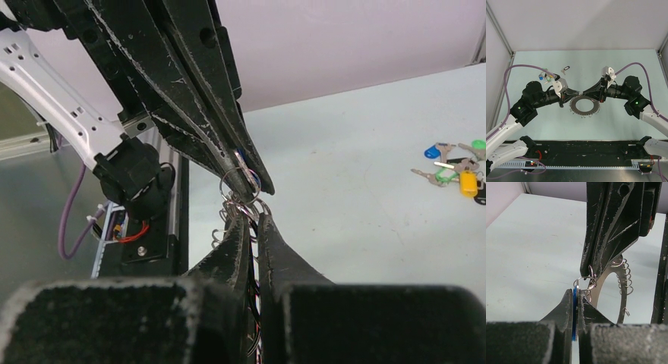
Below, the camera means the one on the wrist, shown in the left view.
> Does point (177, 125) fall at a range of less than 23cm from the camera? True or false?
true
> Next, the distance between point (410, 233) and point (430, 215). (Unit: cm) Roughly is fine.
5cm
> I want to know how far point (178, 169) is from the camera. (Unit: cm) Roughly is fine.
64cm
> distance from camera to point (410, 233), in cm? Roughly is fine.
46cm
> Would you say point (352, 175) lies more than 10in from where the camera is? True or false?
true
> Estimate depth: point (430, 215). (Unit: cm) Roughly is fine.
47cm
